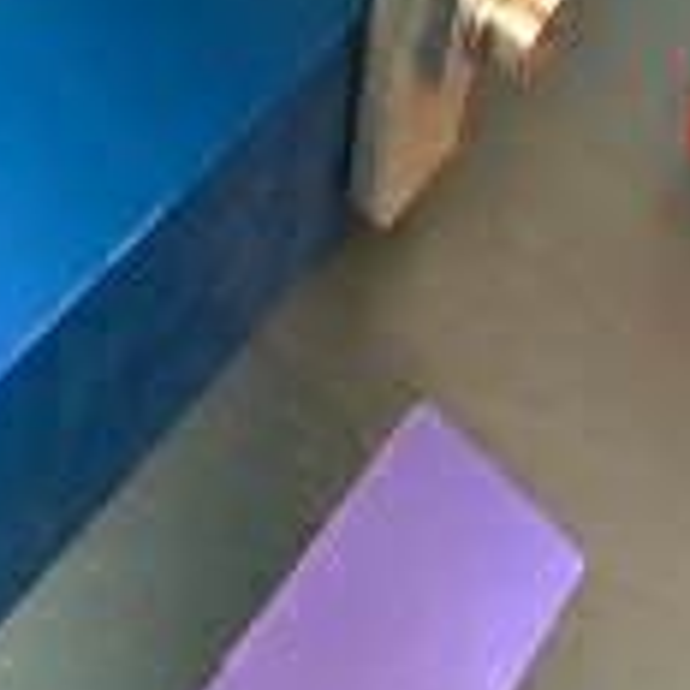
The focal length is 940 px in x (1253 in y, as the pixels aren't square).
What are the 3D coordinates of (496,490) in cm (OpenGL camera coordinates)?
(1.5, -1.1, -9.7)

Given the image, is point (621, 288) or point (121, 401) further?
point (621, 288)

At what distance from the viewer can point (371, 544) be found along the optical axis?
0.306 ft

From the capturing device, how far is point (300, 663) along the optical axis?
0.287 feet

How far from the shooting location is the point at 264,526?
126mm

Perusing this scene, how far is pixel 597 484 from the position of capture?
0.134m

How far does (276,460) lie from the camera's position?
13.0 cm

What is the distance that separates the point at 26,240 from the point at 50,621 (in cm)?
3.8

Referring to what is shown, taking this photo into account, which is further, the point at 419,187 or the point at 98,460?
the point at 419,187

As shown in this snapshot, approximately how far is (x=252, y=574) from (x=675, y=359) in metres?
0.067

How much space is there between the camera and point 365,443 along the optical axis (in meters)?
0.133

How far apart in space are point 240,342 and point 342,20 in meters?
0.038

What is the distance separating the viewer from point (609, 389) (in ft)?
0.463

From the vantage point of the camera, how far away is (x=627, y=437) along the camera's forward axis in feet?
0.453

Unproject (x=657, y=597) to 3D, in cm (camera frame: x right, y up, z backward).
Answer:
(4.0, -2.4, -12.8)

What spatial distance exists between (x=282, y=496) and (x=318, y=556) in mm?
37

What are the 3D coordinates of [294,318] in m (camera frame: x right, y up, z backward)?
(-0.008, 0.003, -0.141)

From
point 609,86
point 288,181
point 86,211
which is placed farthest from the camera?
point 609,86

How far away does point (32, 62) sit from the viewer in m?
0.121

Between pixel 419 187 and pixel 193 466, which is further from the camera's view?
pixel 419 187

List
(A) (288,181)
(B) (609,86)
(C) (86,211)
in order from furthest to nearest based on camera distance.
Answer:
(B) (609,86) → (A) (288,181) → (C) (86,211)

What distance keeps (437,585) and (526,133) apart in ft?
0.279

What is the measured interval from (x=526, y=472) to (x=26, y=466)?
68 millimetres
